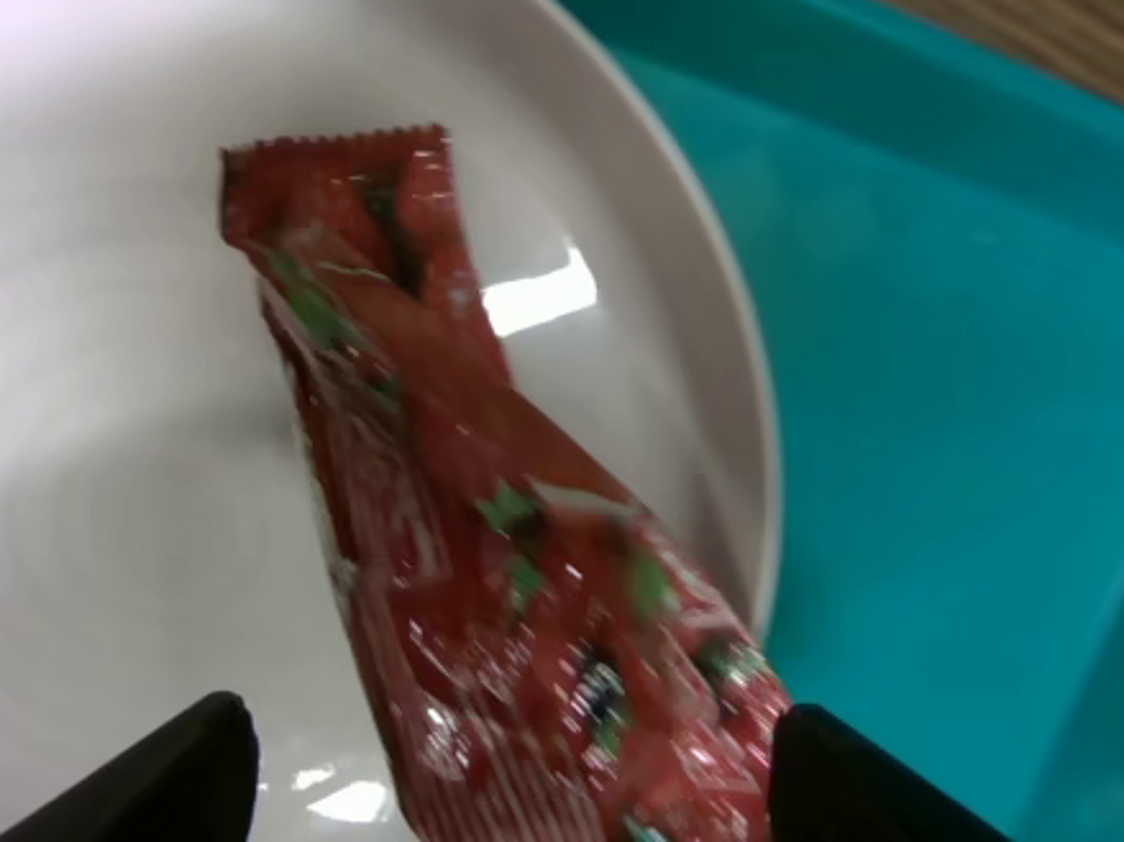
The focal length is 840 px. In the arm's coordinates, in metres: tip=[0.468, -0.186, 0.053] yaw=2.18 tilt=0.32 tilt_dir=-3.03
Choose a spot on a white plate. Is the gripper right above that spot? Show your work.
White plate: pixel (11, 559)
Spot straight below the gripper: (466, 589)
Error right in the image ≈ -0.073 m
Error up in the image ≈ 0.008 m
Image right, in the arm's axes = (cos(yaw), sin(yaw)) = (cos(2.18), sin(2.18)) = (-0.572, 0.820)
Image up, in the arm's axes = (-sin(yaw), cos(yaw)) = (-0.820, -0.572)
Move = error right × image right + error up × image up = -0.073 × (-0.572, 0.820) + 0.008 × (-0.820, -0.572) = (0.035, -0.064) m
Target = tip + move = (0.468, -0.186) + (0.035, -0.064) = (0.503, -0.250) m
Length of the move = √(0.035² + (-0.064)²) = 0.073 m
Lined up (within 0.02 m)? 0.073 ≥ 0.02, so no
